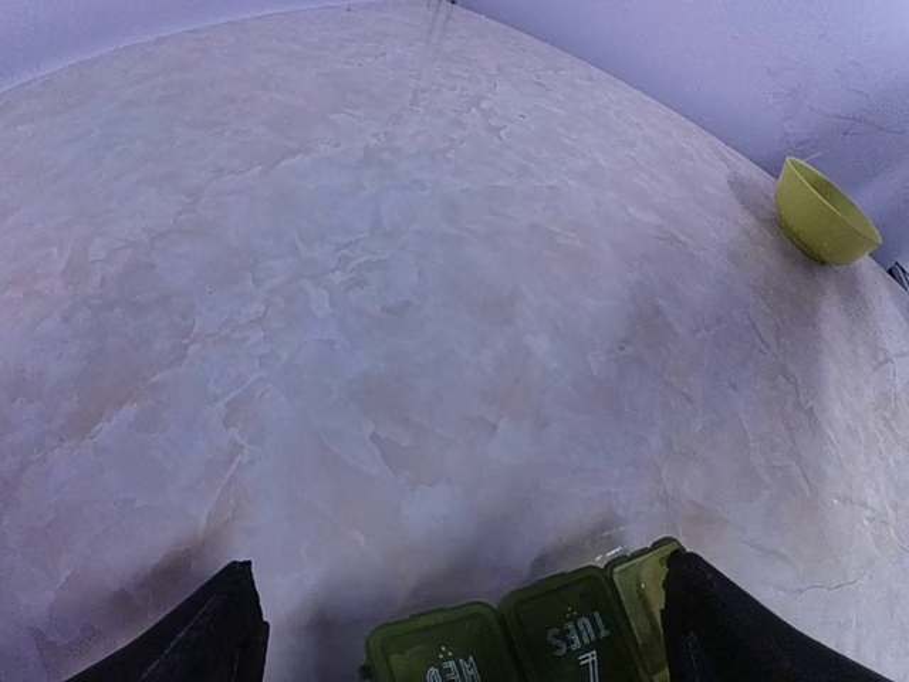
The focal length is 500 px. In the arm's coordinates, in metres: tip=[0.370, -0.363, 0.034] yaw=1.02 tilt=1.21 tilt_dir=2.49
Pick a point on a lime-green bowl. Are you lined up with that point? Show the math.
Lime-green bowl: pixel (818, 216)
Where the gripper would land if it went straight down: (459, 592)
Gap right in the picture ≈ 0.291 m
Gap up in the picture ≈ 0.255 m
Picture right, in the arm's axes = (cos(yaw), sin(yaw)) = (cos(1.02), sin(1.02)) = (0.523, 0.852)
Picture up, in the arm's axes = (-sin(yaw), cos(yaw)) = (-0.852, 0.523)
Move = gap right × picture right + gap up × picture up = 0.291 × (0.523, 0.852) + 0.255 × (-0.852, 0.523) = (-0.065, 0.381) m
Target = tip + move = (0.370, -0.363) + (-0.065, 0.381) = (0.305, 0.018) m
Length of the move = √((-0.065)² + 0.381²) = 0.387 m
Lined up (within 0.02 m)? 0.387 ≥ 0.02, so no
